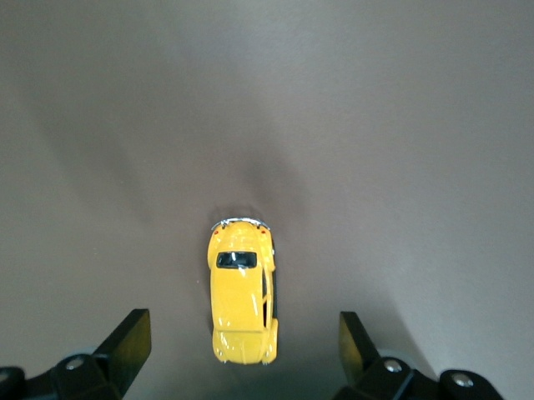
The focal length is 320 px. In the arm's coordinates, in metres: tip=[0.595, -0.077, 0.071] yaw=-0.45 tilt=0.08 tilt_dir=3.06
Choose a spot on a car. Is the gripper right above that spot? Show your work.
Car: at (241, 292)
Going straight down, the gripper lands at: (256, 284)
Error right in the picture ≈ -0.010 m
Error up in the picture ≈ -0.005 m
Picture right, in the arm's axes = (cos(yaw), sin(yaw)) = (cos(-0.45), sin(-0.45)) = (0.900, -0.435)
Picture up, in the arm's axes = (-sin(yaw), cos(yaw)) = (0.435, 0.900)
Move = error right × picture right + error up × picture up = -0.010 × (0.900, -0.435) + (-0.005) × (0.435, 0.900) = (-0.011, 0.000) m
Target = tip + move = (0.595, -0.077) + (-0.011, 0.000) = (0.584, -0.077) m
Distance to move = √((-0.011)² + 0.000²) = 0.011 m
Lined up (within 0.02 m)? 0.011 < 0.02, so yes
